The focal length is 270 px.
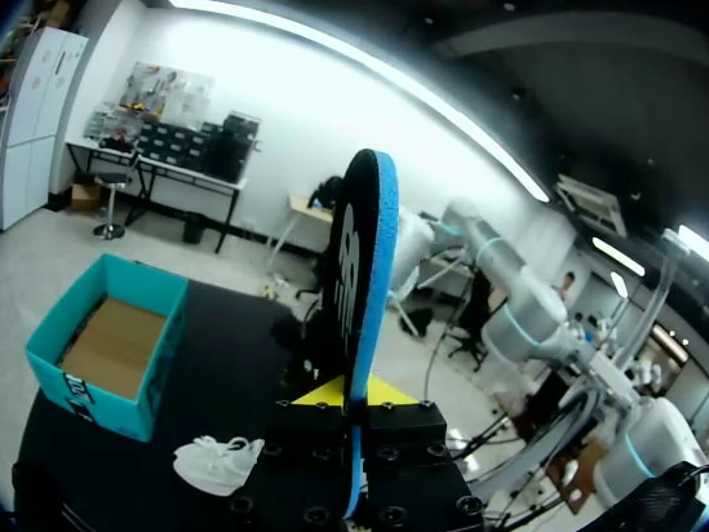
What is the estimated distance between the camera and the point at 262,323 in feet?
2.863

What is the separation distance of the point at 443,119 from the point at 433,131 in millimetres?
248

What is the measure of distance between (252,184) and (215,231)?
0.776 metres

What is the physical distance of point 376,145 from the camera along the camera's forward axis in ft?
10.117

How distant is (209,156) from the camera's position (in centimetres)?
222.1

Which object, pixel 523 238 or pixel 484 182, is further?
pixel 523 238

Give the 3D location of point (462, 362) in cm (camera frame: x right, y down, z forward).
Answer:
(126.6, 112.0, 287.1)

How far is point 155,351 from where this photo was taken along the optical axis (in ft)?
1.300

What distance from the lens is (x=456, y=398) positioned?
7.200 feet

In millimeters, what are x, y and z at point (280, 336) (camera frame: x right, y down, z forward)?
(-243, 231, 857)

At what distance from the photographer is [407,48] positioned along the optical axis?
2.288 metres

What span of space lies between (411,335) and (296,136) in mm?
2582

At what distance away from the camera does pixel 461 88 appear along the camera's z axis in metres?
2.620

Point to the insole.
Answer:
[364,253]

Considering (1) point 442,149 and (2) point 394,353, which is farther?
(1) point 442,149

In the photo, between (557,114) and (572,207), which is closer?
(557,114)

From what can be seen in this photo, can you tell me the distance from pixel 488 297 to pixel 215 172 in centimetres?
336.9

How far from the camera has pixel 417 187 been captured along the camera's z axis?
11.385ft
